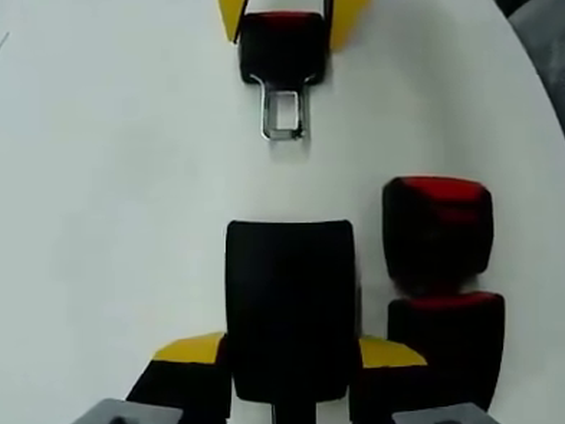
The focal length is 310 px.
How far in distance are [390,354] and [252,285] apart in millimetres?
53

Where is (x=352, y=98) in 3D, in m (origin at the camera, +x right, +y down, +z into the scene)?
(0.041, -0.066, 0.167)

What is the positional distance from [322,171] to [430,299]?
82 millimetres

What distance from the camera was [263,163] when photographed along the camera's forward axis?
15.6 cm

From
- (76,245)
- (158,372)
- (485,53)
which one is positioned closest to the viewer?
(158,372)

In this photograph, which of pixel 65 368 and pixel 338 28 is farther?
pixel 338 28

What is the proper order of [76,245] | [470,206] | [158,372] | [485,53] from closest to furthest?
1. [158,372]
2. [470,206]
3. [76,245]
4. [485,53]

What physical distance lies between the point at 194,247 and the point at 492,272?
0.16 m

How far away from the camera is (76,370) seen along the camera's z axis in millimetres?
126

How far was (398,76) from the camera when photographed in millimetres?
172

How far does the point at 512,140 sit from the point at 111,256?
259 mm

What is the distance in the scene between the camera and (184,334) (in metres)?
0.13

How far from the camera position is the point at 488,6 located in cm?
20.3

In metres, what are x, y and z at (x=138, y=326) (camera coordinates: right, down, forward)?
(-0.072, 0.059, 0.134)

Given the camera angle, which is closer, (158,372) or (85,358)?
(158,372)

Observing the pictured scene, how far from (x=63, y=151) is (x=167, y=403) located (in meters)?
0.17

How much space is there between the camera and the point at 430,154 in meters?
0.16

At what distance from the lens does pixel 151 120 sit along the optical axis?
16.3cm

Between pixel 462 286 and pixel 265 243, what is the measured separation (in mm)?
109

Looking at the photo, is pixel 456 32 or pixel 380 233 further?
pixel 456 32

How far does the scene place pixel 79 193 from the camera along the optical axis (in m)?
0.15

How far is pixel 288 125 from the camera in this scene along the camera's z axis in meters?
0.16

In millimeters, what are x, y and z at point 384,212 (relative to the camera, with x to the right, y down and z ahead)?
(47, 0, 137)
